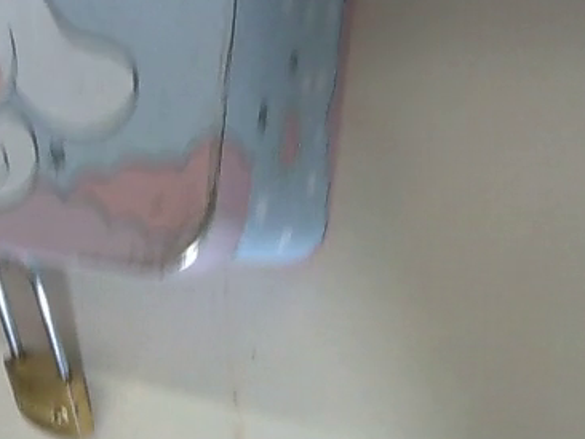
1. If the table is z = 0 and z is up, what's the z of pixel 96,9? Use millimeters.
~74 mm
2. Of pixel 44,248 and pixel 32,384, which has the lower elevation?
pixel 32,384
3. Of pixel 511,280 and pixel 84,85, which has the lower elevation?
pixel 511,280
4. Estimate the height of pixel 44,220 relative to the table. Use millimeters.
~74 mm
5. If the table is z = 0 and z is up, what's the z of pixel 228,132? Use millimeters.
~71 mm
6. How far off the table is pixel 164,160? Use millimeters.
~75 mm
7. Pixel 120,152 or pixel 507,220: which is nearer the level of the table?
pixel 507,220
